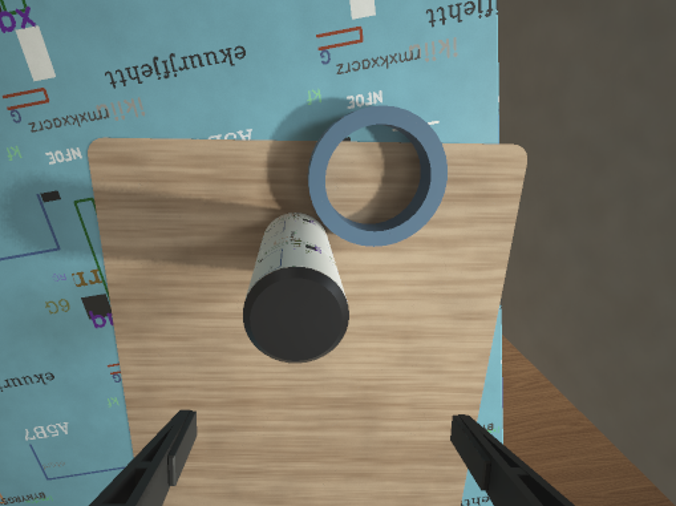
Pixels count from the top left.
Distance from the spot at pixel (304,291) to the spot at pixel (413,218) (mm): 139
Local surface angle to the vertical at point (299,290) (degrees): 90
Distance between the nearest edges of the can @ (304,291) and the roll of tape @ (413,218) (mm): 4
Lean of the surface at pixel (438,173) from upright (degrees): 90
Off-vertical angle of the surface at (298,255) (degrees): 0
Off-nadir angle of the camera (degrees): 19
